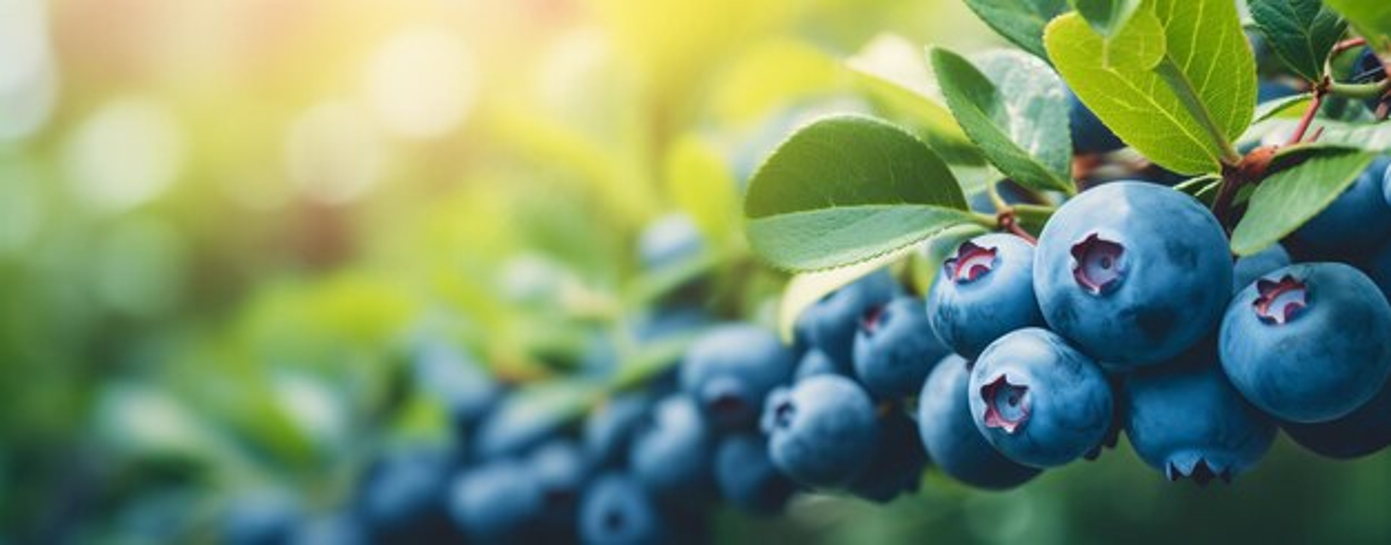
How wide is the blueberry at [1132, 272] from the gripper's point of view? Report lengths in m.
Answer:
0.016 metres
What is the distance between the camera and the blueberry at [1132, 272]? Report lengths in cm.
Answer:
14.9 centimetres
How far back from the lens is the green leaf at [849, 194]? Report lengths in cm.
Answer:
17.1 centimetres
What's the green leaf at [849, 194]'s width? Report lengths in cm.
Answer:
1.3 centimetres
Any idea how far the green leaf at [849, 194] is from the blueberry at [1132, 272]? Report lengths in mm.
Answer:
30 millimetres
